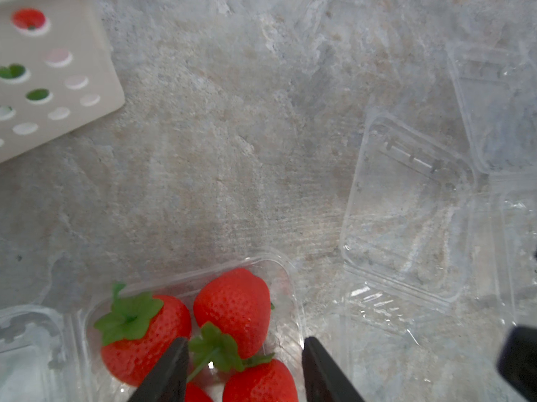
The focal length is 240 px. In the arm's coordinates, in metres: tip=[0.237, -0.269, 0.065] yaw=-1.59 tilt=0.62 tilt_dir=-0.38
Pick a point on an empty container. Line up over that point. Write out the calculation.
Empty container: pixel (402, 231)
Going straight down, the gripper lands at: (238, 331)
Error right in the picture ≈ 0.134 m
Error up in the picture ≈ 0.045 m
Picture right, in the arm's axes = (cos(yaw), sin(yaw)) = (cos(-1.59), sin(-1.59)) = (-0.019, -1.000)
Picture up, in the arm's axes = (-sin(yaw), cos(yaw)) = (1.000, -0.019)
Move = error right × picture right + error up × picture up = 0.134 × (-0.019, -1.000) + 0.045 × (1.000, -0.019) = (0.042, -0.135) m
Goal = tip + move = (0.237, -0.269) + (0.042, -0.135) = (0.279, -0.404) m
Length of the move = √(0.042² + (-0.135)²) = 0.141 m
Lined up before moving (within 0.02 m)? 0.141 ≥ 0.02, so no
